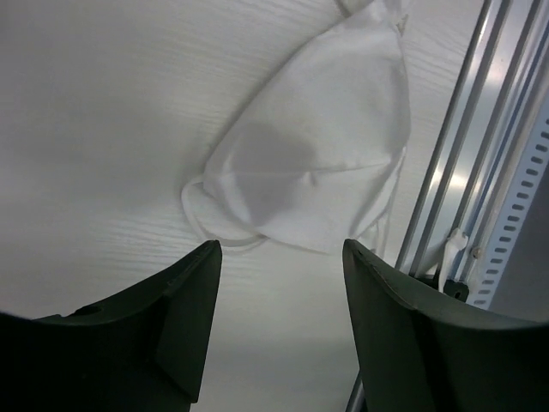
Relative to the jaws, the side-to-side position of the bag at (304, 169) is 0.6 inches right.
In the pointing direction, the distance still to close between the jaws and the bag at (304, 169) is 2.9 inches.
